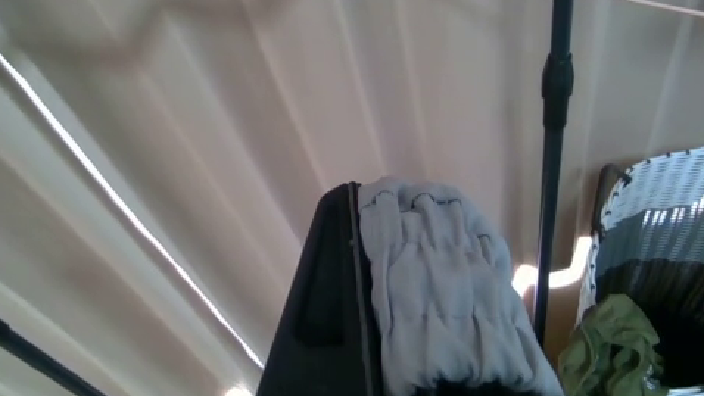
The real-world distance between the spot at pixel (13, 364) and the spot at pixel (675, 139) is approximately 1416 millimetres.
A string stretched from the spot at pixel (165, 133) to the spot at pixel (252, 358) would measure 604 millimetres.
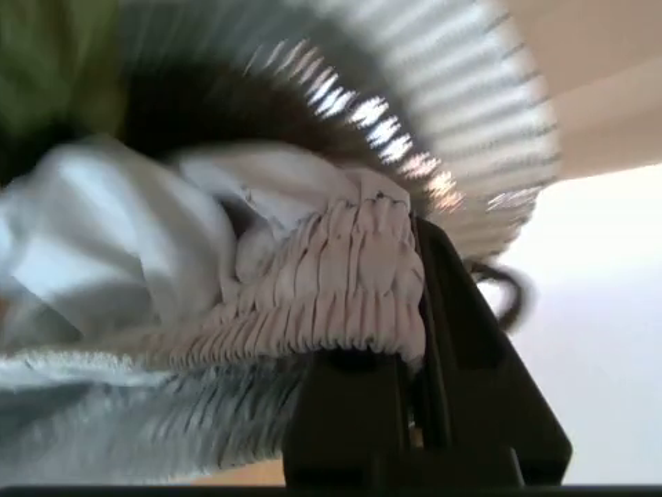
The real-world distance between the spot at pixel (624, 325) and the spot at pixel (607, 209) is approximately 224 millimetres.
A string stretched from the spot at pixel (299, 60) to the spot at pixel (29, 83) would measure 403 millimetres.
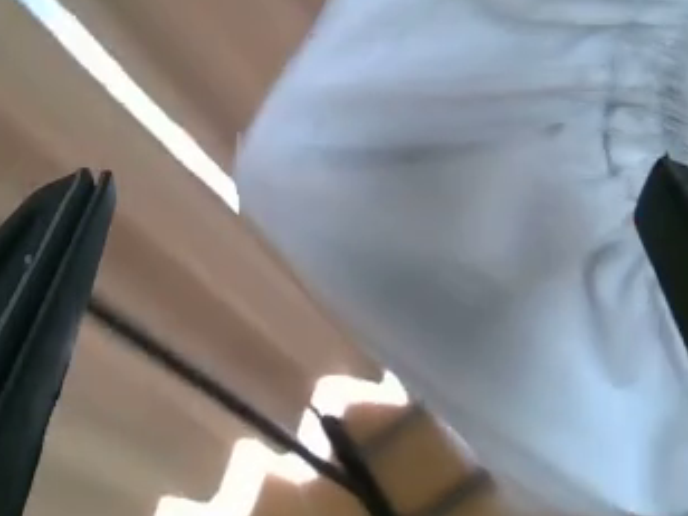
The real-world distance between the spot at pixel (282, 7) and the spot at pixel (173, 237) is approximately 354 millimetres.
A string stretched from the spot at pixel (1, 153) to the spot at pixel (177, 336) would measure 387 millimetres.
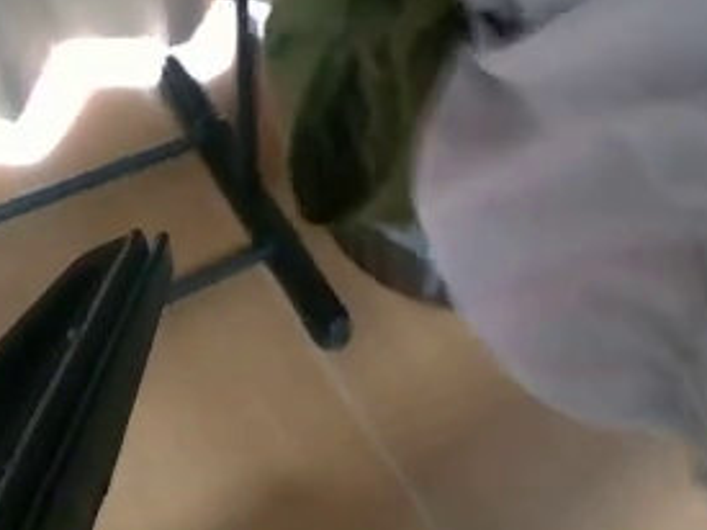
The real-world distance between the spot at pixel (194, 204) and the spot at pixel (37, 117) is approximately 201 millimetres.
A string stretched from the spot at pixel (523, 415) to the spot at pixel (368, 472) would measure 171 millimetres.
